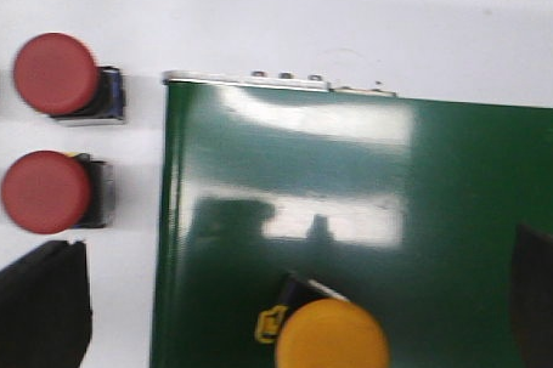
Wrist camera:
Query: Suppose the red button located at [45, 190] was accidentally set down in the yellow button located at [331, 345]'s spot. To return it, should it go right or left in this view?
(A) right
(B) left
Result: (B)
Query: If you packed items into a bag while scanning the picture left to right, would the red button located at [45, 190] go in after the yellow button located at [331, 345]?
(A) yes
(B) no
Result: (B)
